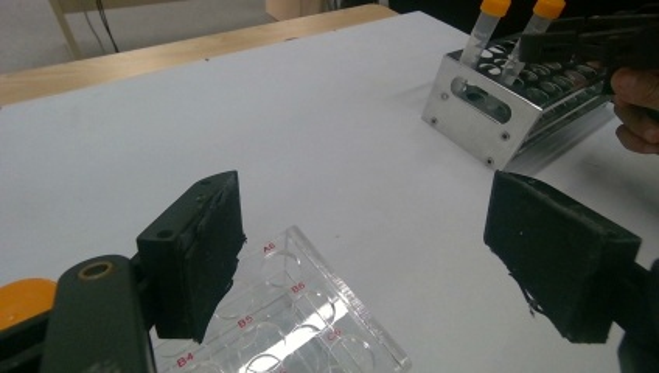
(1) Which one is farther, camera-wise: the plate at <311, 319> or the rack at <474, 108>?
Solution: the rack
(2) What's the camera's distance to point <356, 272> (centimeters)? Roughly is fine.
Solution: 23 cm
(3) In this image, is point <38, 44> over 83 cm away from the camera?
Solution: yep
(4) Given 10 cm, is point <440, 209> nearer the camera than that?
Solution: nope
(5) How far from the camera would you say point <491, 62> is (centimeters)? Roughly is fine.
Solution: 31 cm
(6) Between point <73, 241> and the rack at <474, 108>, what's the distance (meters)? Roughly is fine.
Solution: 0.33 m
